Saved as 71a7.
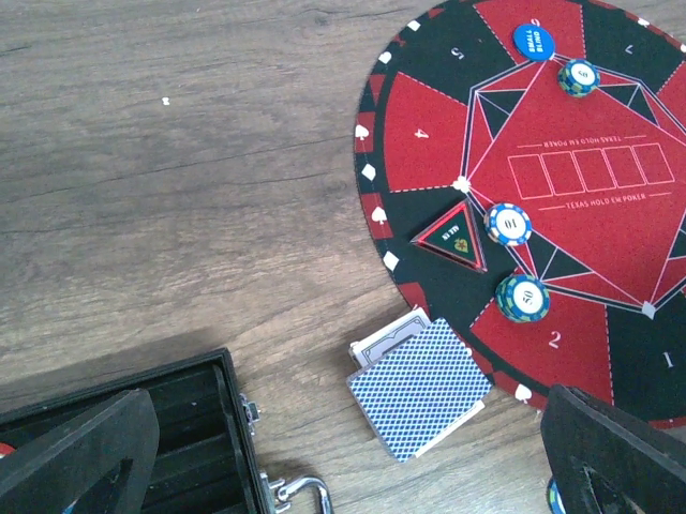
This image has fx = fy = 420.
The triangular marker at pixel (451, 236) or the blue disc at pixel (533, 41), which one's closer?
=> The triangular marker is nearer.
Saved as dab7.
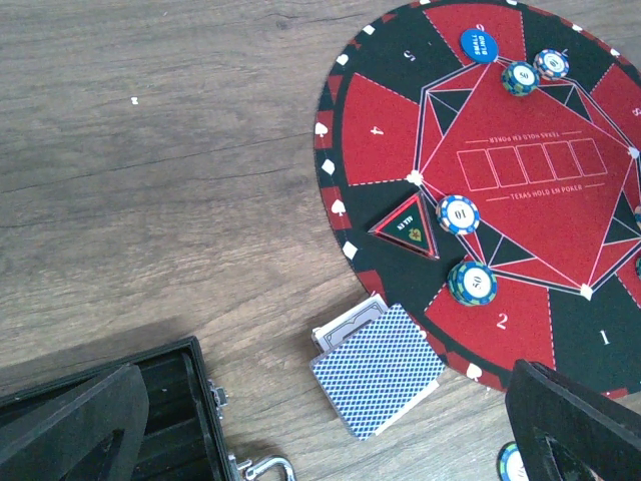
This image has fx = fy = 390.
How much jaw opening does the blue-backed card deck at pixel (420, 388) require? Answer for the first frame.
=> I'd put it at 87 mm.
